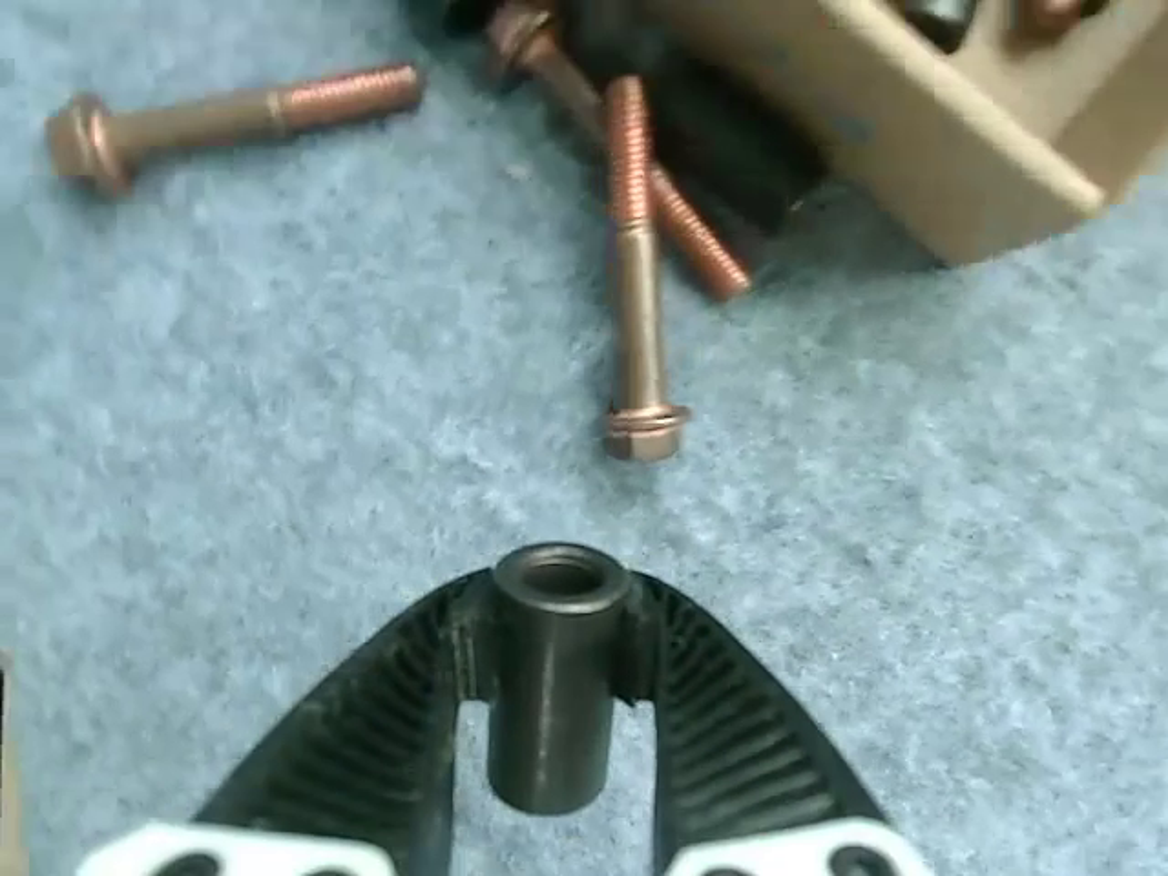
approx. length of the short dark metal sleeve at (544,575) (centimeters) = 4
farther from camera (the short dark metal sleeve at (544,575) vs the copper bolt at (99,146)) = copper bolt
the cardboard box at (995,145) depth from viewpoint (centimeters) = 13
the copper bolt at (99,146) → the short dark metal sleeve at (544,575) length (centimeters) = 13
